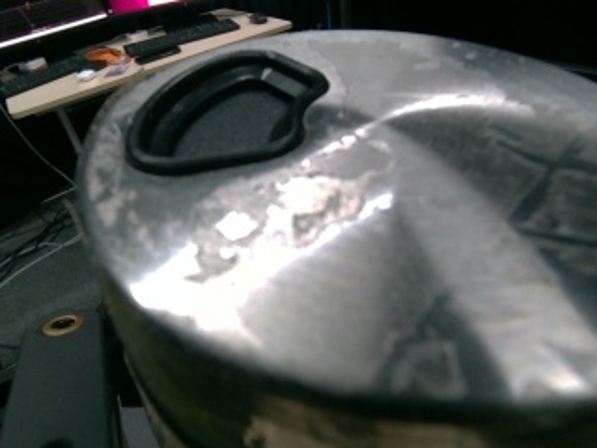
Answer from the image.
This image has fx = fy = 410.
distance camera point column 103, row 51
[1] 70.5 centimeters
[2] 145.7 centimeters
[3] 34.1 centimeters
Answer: [2]
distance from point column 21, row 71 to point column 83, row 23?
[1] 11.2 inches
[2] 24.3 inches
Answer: [1]
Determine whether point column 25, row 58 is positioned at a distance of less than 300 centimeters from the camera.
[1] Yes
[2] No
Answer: [1]
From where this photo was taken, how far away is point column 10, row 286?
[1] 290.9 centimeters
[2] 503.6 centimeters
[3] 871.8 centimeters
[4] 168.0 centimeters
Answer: [4]
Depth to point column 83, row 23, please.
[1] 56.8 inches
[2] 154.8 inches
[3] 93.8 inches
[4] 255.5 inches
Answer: [1]
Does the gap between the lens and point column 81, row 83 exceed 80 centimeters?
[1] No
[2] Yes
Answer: [2]
